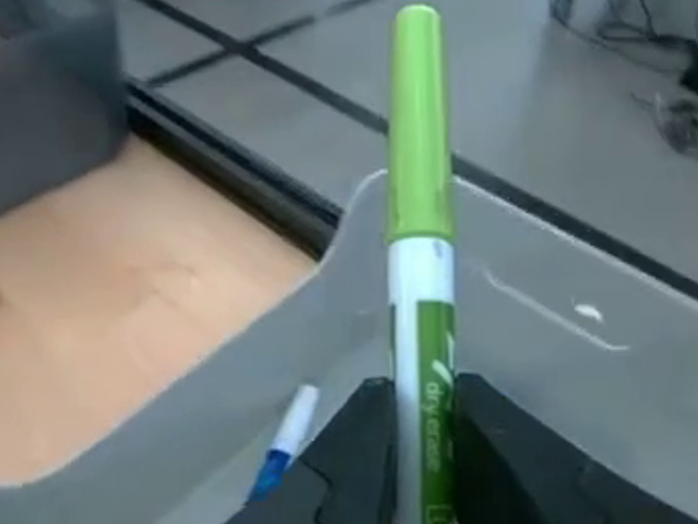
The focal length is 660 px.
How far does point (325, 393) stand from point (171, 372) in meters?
0.06

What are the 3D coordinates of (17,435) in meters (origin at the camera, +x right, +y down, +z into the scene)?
(-0.120, 0.063, 0.234)

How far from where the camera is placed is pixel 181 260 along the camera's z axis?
0.982ft

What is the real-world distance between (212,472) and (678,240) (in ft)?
4.74

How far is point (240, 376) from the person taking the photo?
0.21 m

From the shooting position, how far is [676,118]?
5.807ft

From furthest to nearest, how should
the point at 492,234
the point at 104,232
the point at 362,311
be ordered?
the point at 104,232, the point at 362,311, the point at 492,234

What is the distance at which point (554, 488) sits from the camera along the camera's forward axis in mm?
67

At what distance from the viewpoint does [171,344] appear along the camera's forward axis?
0.27 m

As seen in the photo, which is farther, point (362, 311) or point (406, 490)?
point (362, 311)

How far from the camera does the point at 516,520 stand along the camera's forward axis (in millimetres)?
69

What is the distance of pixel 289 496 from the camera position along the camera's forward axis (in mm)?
64

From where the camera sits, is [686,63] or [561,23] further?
[561,23]

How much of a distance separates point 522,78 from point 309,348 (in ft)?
6.19

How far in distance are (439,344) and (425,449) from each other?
0.65 inches

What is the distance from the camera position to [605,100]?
185.8 centimetres

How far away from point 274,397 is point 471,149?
1.52 metres

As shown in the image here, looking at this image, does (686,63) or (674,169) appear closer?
(674,169)

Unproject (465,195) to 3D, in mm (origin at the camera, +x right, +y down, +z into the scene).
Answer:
(38, -21, 218)

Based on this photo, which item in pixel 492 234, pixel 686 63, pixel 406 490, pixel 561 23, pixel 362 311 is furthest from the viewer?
pixel 561 23

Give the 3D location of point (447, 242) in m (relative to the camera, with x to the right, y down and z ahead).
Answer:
(0.016, -0.003, 0.110)

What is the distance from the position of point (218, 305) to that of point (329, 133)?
1460 millimetres

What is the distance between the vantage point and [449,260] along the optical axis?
0.359ft
